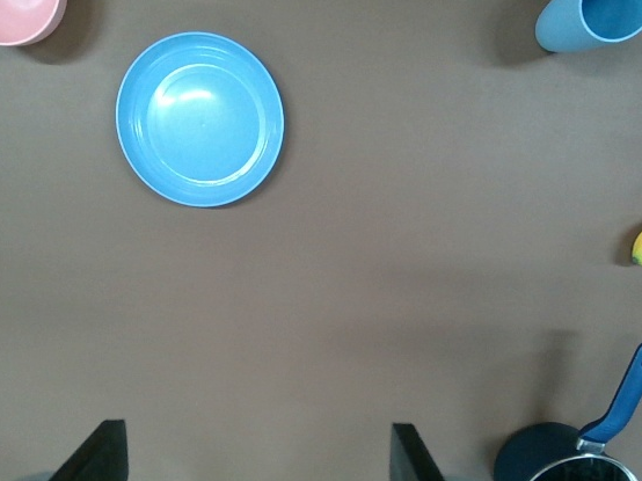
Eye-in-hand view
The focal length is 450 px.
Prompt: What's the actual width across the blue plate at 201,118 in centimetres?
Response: I'd put it at 20.0cm.

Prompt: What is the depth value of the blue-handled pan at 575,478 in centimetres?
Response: The depth is 60.3cm.

